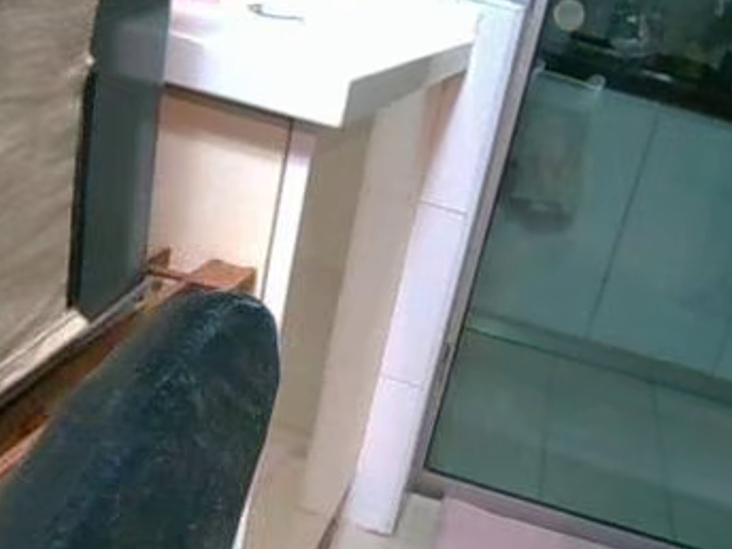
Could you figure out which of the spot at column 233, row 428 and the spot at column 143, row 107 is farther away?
the spot at column 143, row 107
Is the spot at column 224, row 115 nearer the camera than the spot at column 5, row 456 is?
no
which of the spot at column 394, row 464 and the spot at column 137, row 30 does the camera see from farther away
the spot at column 394, row 464
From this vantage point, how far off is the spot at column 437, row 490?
143.9 centimetres
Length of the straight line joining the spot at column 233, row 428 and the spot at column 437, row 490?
140.4 centimetres
